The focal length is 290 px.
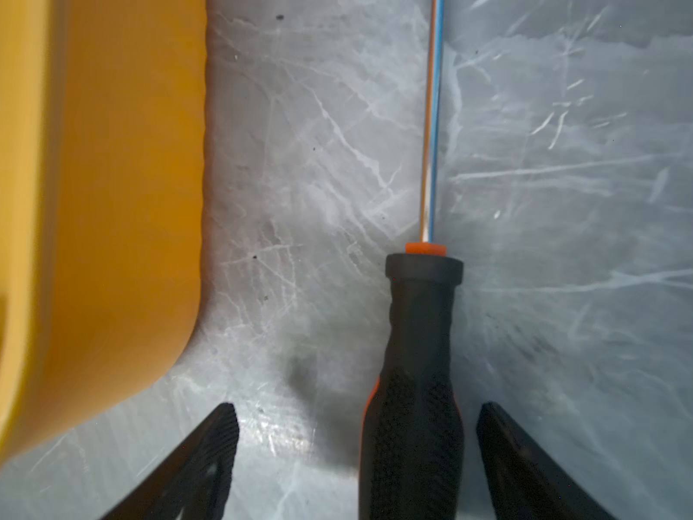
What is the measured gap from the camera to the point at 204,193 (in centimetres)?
13.1

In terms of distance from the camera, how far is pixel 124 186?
8.7 cm

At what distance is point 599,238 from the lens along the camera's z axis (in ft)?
0.299

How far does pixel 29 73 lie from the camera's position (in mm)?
66

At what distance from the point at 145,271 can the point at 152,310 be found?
0.041 feet

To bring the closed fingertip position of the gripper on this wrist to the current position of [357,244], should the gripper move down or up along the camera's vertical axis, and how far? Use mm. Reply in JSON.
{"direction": "up", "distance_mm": 54}

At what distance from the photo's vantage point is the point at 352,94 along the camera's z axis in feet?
0.380

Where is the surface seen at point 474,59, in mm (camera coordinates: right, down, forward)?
(48, -70, 104)

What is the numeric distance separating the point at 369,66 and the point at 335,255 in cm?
7.2

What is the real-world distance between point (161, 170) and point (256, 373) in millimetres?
78

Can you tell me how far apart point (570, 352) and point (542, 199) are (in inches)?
1.92

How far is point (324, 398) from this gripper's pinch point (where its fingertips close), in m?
0.023

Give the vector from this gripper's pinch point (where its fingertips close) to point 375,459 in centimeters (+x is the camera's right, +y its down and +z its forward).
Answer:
(0.3, 0.4, -1.3)

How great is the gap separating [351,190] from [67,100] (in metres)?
0.080

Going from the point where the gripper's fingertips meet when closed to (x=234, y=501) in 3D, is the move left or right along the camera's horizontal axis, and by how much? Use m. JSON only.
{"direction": "left", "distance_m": 0.050}

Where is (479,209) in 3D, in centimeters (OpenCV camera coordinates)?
(4.8, -1.7, 10.2)

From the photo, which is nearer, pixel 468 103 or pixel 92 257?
pixel 92 257

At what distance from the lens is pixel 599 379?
3.53 inches

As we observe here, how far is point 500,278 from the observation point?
9.9 centimetres

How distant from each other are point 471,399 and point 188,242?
0.386ft

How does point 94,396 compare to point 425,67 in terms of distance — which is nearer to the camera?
point 94,396

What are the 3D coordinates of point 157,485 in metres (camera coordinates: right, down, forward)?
(-0.039, 0.044, 0.065)

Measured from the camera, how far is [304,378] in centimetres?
11.6

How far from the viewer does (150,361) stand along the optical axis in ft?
0.345

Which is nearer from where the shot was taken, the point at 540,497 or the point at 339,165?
the point at 540,497
